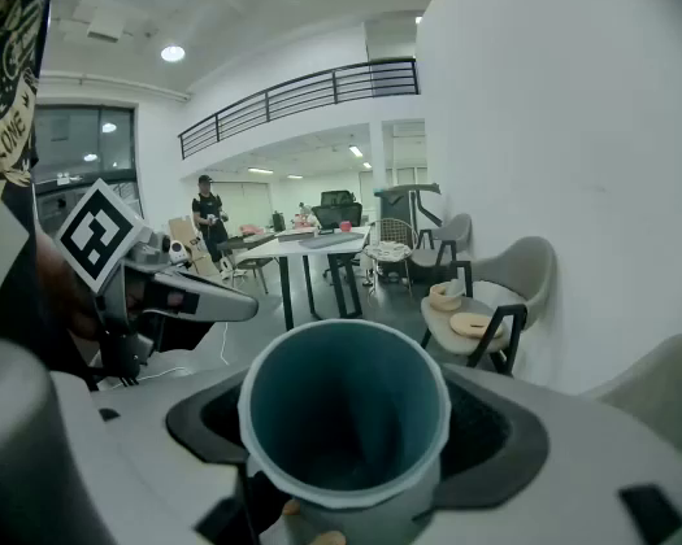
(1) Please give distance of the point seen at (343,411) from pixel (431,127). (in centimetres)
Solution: 336.2
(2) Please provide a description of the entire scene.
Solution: A gripper holds an open, bluish-grey cylindrical container in the foreground of a bright room with white walls. Beyond it are a white table with dark legs and several chairs, some of which have items resting on their seats. A person in dark clothing and a cap stands in the background, below an upper level with a black railing.
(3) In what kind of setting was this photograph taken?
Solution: An indoor, office-like room
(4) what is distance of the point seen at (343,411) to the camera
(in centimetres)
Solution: 10.6
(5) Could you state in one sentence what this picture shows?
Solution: The picture shows a gripper's dark jaws around an open cylindrical container, with a table, chairs and a standing person in the room beyond.
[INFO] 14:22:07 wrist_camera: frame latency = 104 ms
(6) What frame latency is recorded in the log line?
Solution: 104 ms
